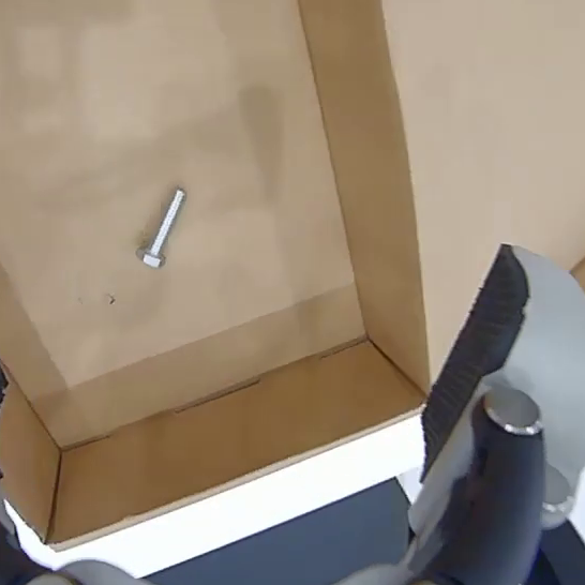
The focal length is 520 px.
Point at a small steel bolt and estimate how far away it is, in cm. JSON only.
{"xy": [149, 253], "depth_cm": 25.9}
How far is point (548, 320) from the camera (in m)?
0.091
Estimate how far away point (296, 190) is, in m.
0.267
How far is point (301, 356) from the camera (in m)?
0.314
